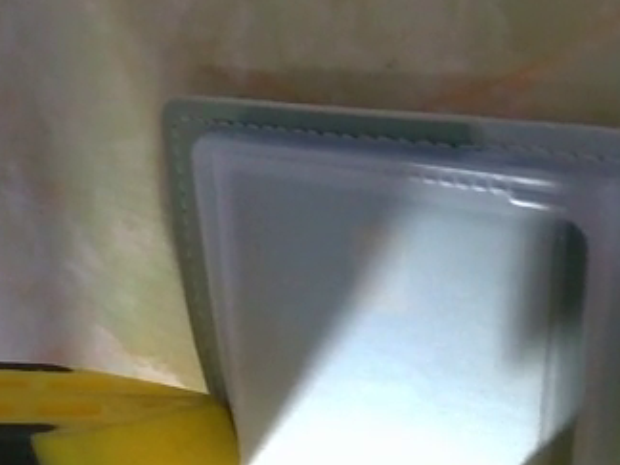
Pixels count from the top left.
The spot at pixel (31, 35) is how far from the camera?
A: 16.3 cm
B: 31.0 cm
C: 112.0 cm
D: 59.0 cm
A: 16.3 cm
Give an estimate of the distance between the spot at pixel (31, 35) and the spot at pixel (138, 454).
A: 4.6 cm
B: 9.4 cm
B: 9.4 cm
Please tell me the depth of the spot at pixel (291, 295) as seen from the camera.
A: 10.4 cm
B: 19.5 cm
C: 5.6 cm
A: 10.4 cm
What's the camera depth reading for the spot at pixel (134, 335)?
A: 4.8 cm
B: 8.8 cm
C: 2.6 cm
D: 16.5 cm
D: 16.5 cm
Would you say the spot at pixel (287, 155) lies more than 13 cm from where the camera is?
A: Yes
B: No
B: No
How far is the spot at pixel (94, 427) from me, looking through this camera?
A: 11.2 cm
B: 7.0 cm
A: 11.2 cm
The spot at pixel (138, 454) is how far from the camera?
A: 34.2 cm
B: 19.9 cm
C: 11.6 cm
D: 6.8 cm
C: 11.6 cm
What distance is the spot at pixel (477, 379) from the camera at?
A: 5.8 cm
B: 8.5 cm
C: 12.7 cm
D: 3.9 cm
B: 8.5 cm
